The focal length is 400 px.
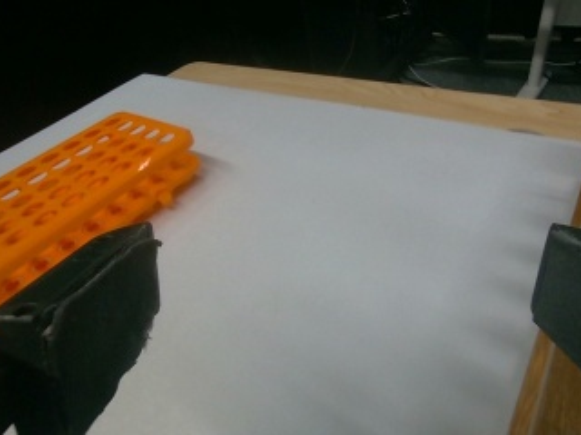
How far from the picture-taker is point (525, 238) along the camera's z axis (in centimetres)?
24.8

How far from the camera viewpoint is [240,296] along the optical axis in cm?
26.3

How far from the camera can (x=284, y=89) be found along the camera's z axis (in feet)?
1.76

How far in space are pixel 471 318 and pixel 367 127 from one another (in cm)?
22.3

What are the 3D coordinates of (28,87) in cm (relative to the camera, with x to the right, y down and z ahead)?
(-66.9, -33.2, 102.4)

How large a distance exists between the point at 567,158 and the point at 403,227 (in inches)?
5.64

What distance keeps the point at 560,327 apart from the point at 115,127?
396 millimetres

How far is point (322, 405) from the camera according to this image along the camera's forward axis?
199 mm

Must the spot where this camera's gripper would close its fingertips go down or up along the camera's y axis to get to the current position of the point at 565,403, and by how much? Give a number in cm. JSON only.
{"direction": "down", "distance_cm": 4.4}

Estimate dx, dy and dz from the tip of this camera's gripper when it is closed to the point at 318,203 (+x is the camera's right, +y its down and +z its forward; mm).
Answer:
(10, -17, 203)

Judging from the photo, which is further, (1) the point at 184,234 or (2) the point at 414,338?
(1) the point at 184,234

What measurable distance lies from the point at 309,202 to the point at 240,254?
7.1 centimetres

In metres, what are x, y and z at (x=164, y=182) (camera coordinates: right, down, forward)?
(-0.109, -0.031, 0.347)

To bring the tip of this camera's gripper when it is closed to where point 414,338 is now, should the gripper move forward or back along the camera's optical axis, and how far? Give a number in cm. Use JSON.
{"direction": "forward", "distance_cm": 10.3}

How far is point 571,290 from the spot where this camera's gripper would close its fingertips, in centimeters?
5.7

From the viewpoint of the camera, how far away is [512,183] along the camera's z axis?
0.29 meters

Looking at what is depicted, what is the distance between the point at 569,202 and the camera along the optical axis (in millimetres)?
262

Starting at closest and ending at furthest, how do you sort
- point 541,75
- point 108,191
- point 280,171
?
point 108,191 < point 280,171 < point 541,75

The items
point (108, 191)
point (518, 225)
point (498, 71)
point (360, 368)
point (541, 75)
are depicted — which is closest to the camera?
point (360, 368)

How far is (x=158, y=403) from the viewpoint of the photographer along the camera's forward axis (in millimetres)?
219

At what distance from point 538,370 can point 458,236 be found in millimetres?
103

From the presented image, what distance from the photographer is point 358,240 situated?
278 millimetres

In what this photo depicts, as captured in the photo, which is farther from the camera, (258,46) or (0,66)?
(258,46)

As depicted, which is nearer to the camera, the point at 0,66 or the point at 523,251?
the point at 523,251

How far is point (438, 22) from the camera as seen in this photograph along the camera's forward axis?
1.88m

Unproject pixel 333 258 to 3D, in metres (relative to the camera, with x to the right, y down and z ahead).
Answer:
(0.030, 0.028, 0.270)

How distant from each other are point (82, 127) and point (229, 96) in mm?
200
